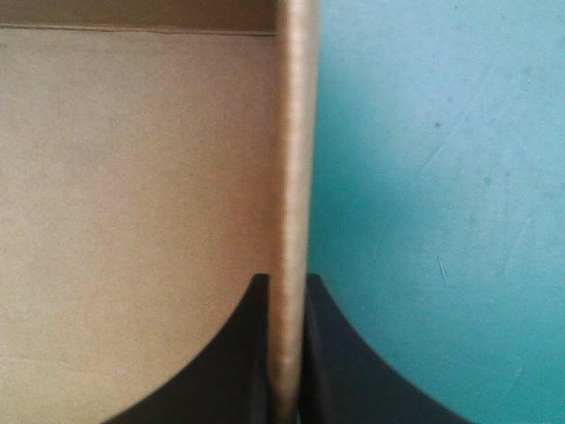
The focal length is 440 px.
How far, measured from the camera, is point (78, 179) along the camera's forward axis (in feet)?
0.558

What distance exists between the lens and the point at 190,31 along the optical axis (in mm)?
150

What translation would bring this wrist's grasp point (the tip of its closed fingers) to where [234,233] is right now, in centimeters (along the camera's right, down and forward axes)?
(-1.9, -1.6, 4.1)

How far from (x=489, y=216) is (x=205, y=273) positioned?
0.109 m

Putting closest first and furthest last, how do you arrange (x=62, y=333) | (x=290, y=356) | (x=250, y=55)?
(x=290, y=356) → (x=250, y=55) → (x=62, y=333)

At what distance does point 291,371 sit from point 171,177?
0.312 feet

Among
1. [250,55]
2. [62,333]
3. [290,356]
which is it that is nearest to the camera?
[290,356]

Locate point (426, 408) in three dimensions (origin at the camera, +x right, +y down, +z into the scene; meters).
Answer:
(0.021, 0.031, 0.063)

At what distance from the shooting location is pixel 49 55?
0.161 meters

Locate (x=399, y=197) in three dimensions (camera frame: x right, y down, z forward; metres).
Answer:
(0.044, 0.002, 0.164)

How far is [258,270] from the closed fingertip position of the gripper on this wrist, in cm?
4.3

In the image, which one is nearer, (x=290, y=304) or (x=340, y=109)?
(x=290, y=304)

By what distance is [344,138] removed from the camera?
162mm

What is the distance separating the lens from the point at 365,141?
161mm

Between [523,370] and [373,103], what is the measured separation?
12.1 cm

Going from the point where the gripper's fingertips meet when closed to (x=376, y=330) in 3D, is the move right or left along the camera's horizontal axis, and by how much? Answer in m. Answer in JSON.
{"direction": "right", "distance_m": 0.037}

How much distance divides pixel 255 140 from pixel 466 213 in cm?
8.3

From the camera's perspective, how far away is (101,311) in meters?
0.181

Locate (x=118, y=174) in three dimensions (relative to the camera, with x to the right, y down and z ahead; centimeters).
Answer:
(-6.2, -0.6, 16.7)

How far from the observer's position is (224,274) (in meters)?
0.167

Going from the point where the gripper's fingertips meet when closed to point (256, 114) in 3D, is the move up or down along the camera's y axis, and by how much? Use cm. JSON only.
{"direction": "up", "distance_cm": 5.9}

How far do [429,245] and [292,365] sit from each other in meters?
0.095

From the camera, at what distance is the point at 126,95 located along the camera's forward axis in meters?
0.160

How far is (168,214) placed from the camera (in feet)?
0.548

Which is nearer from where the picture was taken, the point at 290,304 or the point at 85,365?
the point at 290,304

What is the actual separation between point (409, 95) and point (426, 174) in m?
0.030
